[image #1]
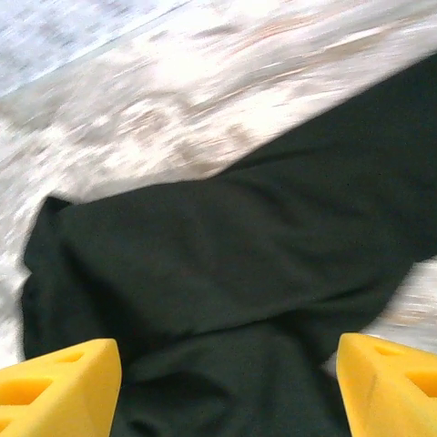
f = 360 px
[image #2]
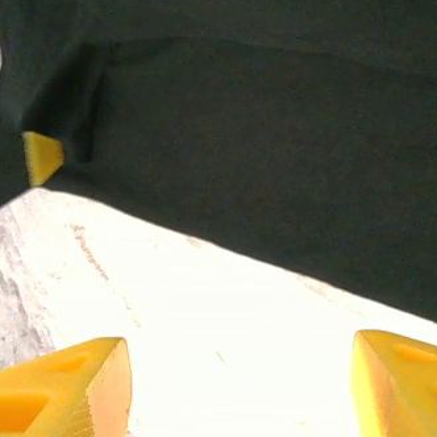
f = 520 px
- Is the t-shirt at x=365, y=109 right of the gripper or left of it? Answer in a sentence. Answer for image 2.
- In the photo, the t-shirt at x=365, y=109 is found to the right of the gripper.
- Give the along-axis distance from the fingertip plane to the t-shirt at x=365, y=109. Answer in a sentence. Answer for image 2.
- The remaining forward travel before the fingers are even with the t-shirt at x=365, y=109 is 13.1 cm.
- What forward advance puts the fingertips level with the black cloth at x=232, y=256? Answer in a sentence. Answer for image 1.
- The forward distance from the fingertips along the gripper's pointing direction to the black cloth at x=232, y=256 is 18.7 cm.
